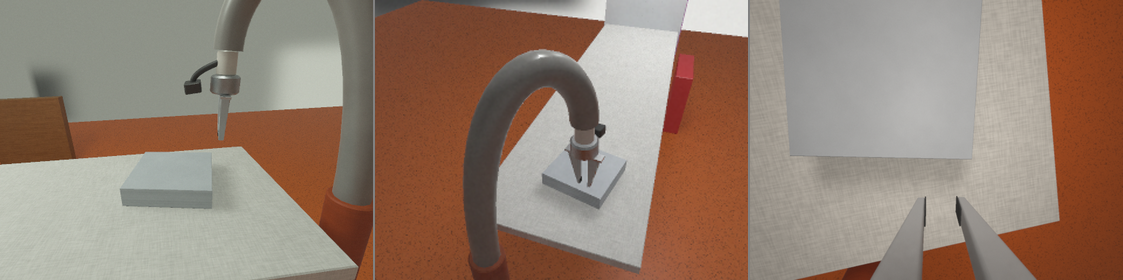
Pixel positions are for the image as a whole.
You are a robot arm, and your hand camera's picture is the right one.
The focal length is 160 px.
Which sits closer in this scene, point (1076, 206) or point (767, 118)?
point (767, 118)

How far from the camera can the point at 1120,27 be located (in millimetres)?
1135

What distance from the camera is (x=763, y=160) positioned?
0.697 ft

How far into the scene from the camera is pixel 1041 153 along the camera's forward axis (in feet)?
0.79

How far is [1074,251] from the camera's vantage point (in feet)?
4.36

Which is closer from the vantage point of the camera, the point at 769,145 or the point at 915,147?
the point at 915,147

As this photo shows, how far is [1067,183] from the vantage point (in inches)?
49.22

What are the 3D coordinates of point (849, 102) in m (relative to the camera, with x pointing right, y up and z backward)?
(-0.092, 0.040, -0.169)

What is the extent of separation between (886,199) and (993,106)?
204mm

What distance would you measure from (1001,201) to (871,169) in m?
0.20

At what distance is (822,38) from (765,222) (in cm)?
25.6

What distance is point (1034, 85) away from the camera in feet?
0.75

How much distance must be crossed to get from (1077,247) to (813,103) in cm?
197.2

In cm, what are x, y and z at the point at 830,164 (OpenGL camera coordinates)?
(-14.5, -3.3, -22.0)

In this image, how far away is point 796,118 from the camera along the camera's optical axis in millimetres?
167

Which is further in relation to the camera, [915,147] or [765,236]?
[765,236]

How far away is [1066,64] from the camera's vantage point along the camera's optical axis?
113.7 cm
